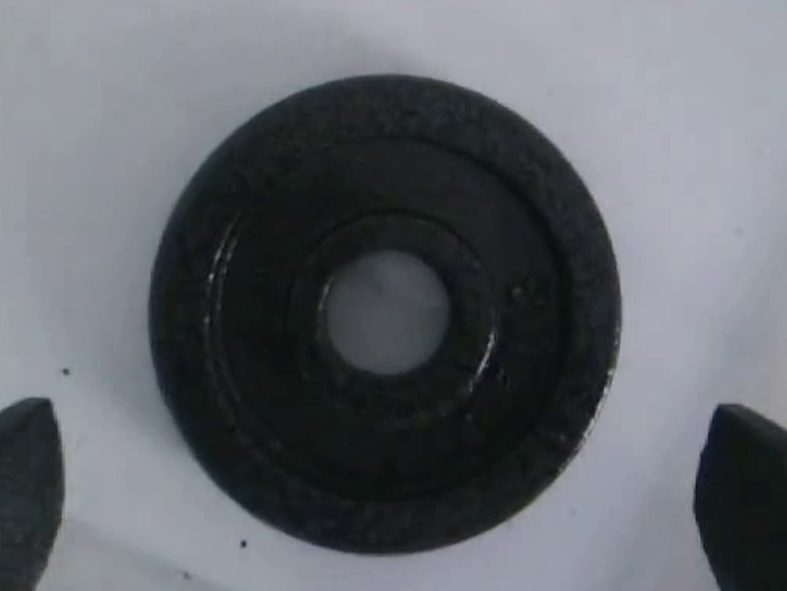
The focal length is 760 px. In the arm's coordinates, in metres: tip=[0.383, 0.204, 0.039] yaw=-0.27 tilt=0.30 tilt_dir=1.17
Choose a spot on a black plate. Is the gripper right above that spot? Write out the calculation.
Black plate: pixel (384, 311)
Spot straight below the gripper: (383, 399)
Offset right in the image ≈ 0.001 m
Offset up in the image ≈ 0.017 m
Image right, in the arm's axes = (cos(yaw), sin(yaw)) = (cos(-0.27), sin(-0.27)) = (0.964, -0.267)
Image up, in the arm's axes = (-sin(yaw), cos(yaw)) = (0.267, 0.964)
Move = offset right × image right + offset up × image up = 0.001 × (0.964, -0.267) + 0.017 × (0.267, 0.964) = (0.006, 0.016) m
Goal = tip + move = (0.383, 0.204) + (0.006, 0.016) = (0.389, 0.220) m
Length of the move = √(0.006² + 0.016²) = 0.017 m
Lined up (within 0.02 m)? 0.017 < 0.02, so yes
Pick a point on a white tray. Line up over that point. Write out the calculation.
White tray: pixel (89, 50)
Spot straight below the gripper: (383, 399)
Offset right in the image ≈ -0.062 m
Offset up in the image ≈ 0.069 m
Image right, in the arm's axes = (cos(yaw), sin(yaw)) = (cos(-0.27), sin(-0.27)) = (0.964, -0.267)
Image up, in the arm's axes = (-sin(yaw), cos(yaw)) = (0.267, 0.964)
Move = offset right × image right + offset up × image up = -0.062 × (0.964, -0.267) + 0.069 × (0.267, 0.964) = (-0.041, 0.083) m
Goal = tip + move = (0.383, 0.204) + (-0.041, 0.083) = (0.342, 0.287) m
Length of the move = √((-0.041)² + 0.083²) = 0.093 m
Lined up before the move (within 0.02 m)? 0.093 ≥ 0.02, so no
